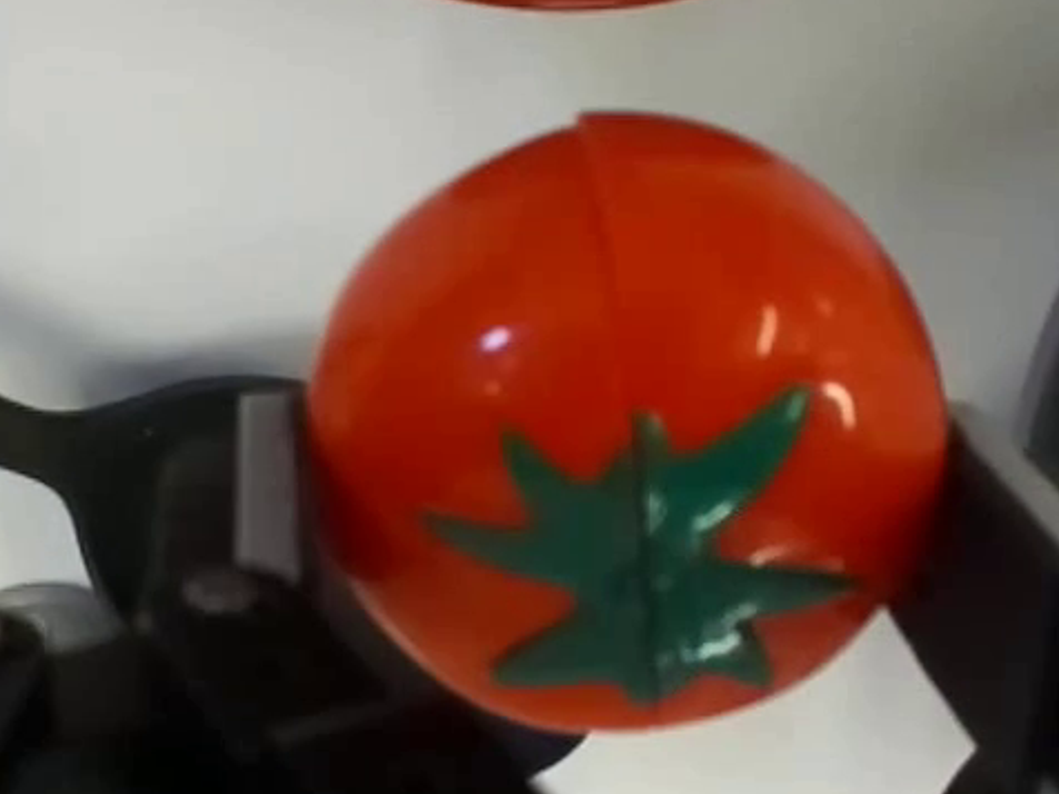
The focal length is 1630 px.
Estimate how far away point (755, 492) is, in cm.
14.4
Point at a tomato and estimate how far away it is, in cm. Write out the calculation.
Location: (624, 403)
Edges: (384, 623), (869, 235)
Apparent size = √((869 - 384)² + (623 - 235)²) = 621 px
Actual size ≈ 5.8 cm
Distance = focal length × actual size / apparent size = 1630 × 5.8 / 621 = 15.2 cm
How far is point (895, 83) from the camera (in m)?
0.328
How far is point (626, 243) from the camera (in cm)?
14.5
